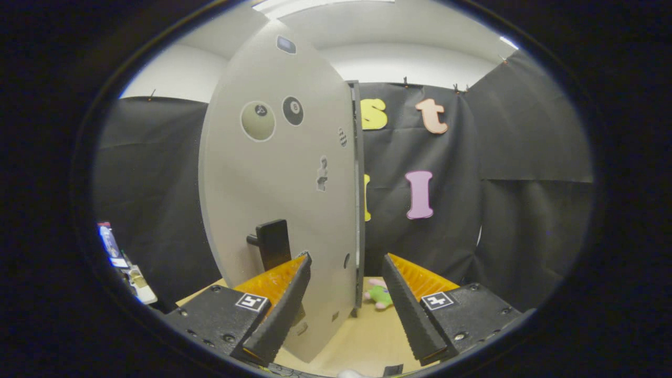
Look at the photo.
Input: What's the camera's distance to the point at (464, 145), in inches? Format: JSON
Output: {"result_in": 32.2}
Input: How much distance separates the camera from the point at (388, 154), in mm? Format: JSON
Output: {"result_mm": 944}
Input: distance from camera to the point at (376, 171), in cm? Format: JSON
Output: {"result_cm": 96.8}
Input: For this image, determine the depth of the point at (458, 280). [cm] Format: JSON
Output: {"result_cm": 87.6}
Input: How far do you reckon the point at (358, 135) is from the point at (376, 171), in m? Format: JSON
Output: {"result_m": 0.568}
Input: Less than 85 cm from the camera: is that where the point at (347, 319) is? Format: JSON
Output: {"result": true}
